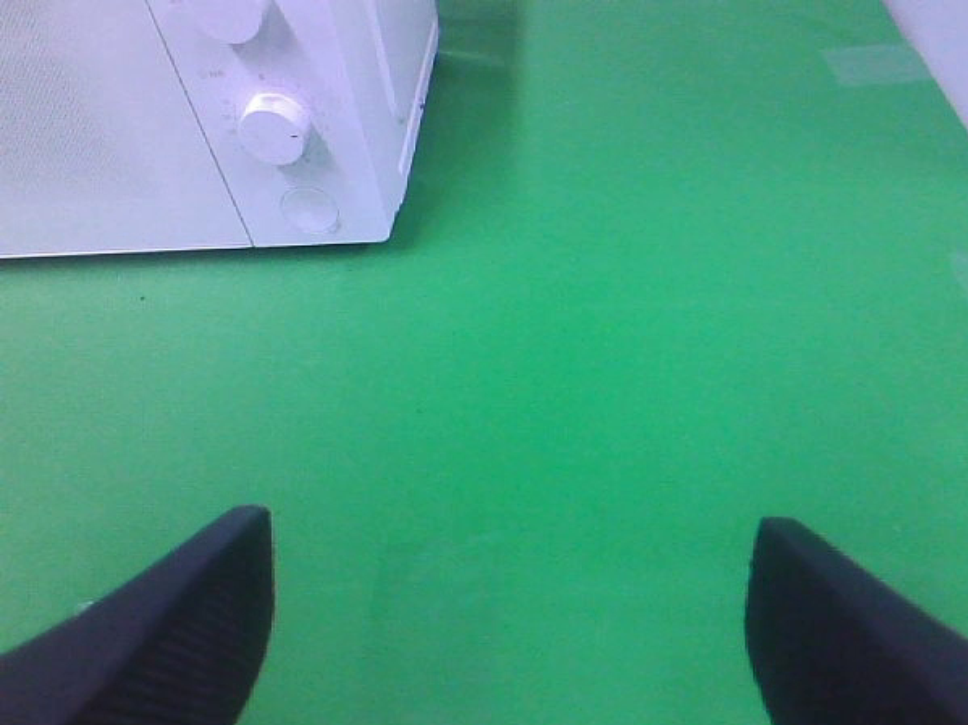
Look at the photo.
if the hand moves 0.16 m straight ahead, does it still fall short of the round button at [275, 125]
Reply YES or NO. YES
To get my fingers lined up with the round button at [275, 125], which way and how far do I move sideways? Best guess: 4.9 in to the left.
